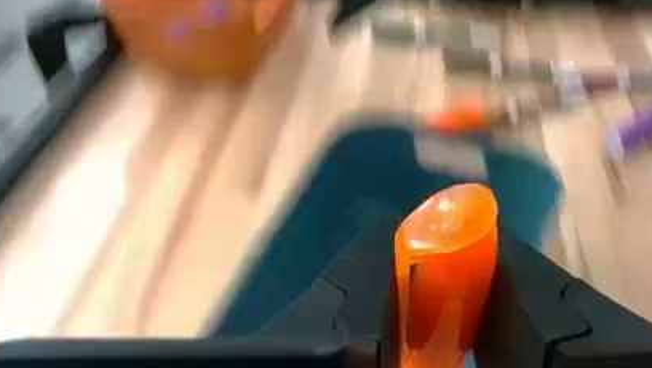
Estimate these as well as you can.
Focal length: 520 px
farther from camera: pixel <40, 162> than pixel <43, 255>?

yes

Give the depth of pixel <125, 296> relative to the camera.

~35.4 centimetres

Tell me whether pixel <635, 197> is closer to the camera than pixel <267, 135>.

yes

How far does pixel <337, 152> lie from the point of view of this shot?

~33.6 centimetres

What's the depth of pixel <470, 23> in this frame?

~56.8 centimetres

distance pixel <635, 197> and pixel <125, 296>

~37.4 centimetres

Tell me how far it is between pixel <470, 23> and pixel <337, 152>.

~32.4 centimetres

